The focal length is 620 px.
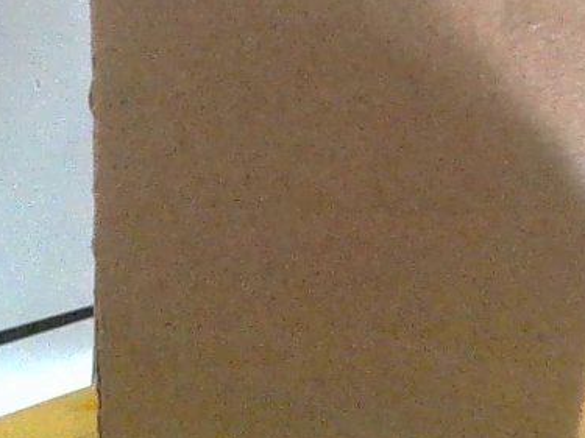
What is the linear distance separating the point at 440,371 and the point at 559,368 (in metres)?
0.01

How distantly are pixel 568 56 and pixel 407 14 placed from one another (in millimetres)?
16

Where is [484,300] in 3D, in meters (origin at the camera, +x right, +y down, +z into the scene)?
(0.019, 0.008, 0.060)

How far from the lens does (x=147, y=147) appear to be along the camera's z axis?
0.06m

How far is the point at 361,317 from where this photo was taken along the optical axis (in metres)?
0.06

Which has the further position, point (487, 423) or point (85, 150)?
point (85, 150)

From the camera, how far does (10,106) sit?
0.16m

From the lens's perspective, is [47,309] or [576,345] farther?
[47,309]

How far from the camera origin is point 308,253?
59mm

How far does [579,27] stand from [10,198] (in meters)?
0.15

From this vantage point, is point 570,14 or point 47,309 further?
point 47,309

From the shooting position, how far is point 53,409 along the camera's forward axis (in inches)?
3.15

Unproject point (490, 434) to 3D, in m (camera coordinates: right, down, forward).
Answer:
(0.020, 0.022, 0.064)

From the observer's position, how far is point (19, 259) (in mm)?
169

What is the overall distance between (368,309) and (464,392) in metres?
0.01

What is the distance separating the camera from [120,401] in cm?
6.2

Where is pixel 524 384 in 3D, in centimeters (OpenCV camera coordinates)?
(2.4, 1.7, 6.3)

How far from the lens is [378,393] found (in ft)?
0.20

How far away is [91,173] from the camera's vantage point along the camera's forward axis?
0.19 m
